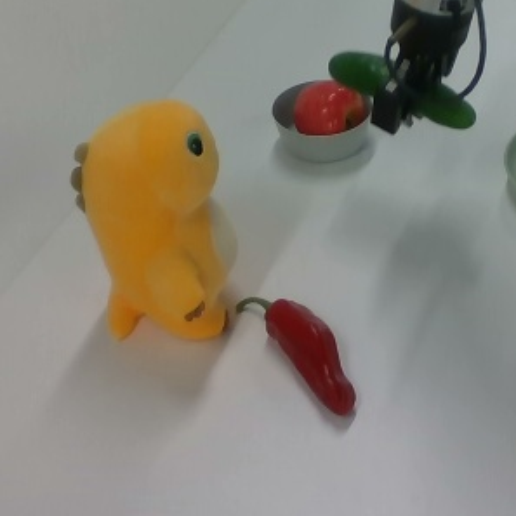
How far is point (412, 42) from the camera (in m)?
0.98
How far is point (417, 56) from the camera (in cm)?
98.9
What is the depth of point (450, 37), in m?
0.97
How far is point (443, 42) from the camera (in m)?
0.97
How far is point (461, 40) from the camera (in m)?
0.98
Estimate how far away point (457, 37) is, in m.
0.97
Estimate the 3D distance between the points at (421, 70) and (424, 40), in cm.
4.9
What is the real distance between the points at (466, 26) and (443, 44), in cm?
2.6
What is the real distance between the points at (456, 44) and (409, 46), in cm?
4.3
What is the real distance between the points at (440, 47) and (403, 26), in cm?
3.9
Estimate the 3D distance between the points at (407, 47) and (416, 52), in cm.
0.9
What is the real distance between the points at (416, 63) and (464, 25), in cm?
5.8
